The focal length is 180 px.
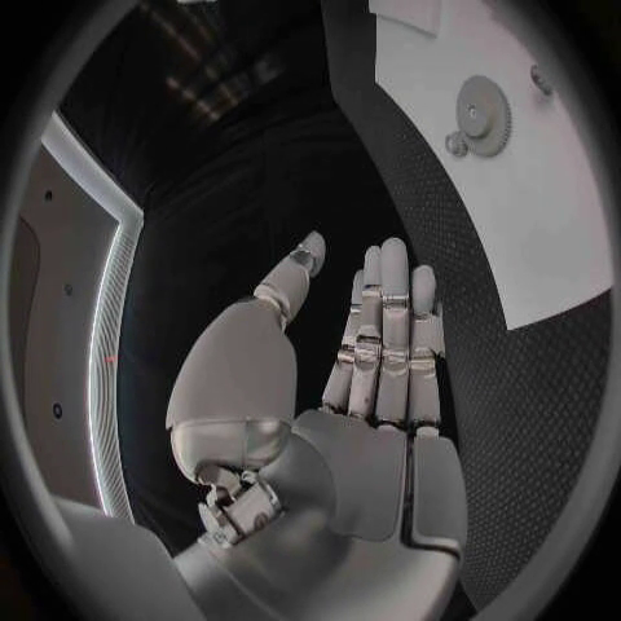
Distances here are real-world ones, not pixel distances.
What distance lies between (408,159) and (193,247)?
1057 mm

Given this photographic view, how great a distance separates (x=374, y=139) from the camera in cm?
30.1

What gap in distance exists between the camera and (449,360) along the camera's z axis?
0.743 feet

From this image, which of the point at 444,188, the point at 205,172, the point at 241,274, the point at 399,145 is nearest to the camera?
the point at 444,188

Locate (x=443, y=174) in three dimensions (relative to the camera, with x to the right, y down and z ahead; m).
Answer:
(0.162, -0.137, 0.156)

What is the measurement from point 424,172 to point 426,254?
104 mm

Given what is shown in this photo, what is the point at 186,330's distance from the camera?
728mm

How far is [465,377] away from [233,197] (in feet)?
3.739

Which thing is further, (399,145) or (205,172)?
(205,172)

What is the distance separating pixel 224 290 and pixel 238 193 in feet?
1.603

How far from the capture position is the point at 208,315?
725mm

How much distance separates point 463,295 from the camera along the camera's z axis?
0.174m

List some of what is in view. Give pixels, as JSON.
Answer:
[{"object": "board", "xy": [544, 221]}, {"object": "gear", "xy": [481, 114]}]

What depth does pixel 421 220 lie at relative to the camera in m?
0.237

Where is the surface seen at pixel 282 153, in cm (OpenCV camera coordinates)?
(-17.4, -74.6, 87.2)

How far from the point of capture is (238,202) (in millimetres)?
859

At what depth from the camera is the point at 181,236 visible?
906mm
